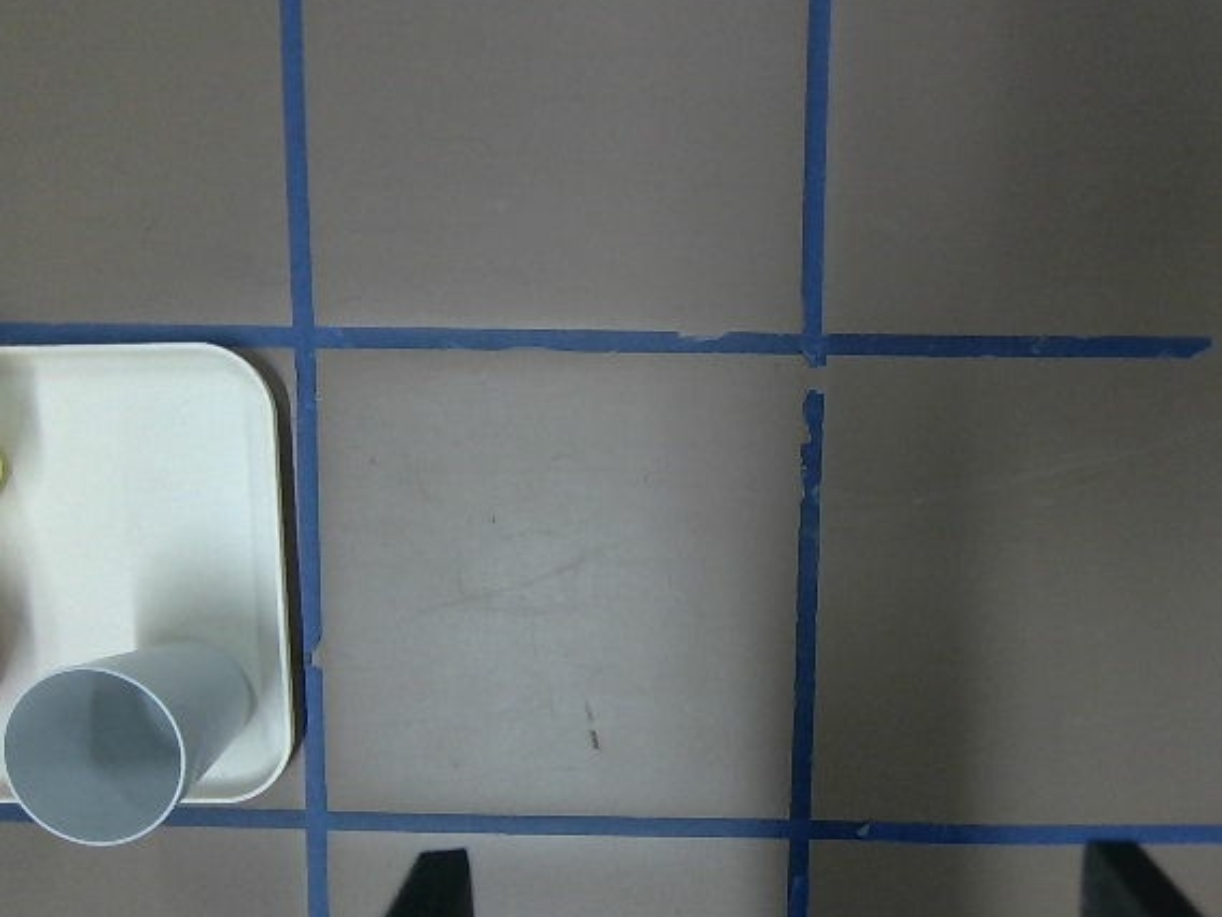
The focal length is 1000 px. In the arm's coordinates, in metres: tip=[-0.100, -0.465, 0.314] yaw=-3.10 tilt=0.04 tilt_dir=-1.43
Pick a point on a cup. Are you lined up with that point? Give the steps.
Cup: at (112, 737)
Where the gripper would land: (728, 577)
Error right in the image ≈ -0.287 m
Error up in the image ≈ -0.066 m
Image right, in the arm's axes = (cos(yaw), sin(yaw)) = (cos(-3.10), sin(-3.10)) = (-0.999, -0.042)
Image up, in the arm's axes = (-sin(yaw), cos(yaw)) = (0.042, -0.999)
Move = error right × image right + error up × image up = -0.287 × (-0.999, -0.042) + (-0.066) × (0.042, -0.999) = (0.284, 0.078) m
Goal = tip + move = (-0.100, -0.465) + (0.284, 0.078) = (0.184, -0.387) m
Length of the move = √(0.284² + 0.078²) = 0.295 m
Lined up (within 0.02 m)? 0.295 ≥ 0.02, so no
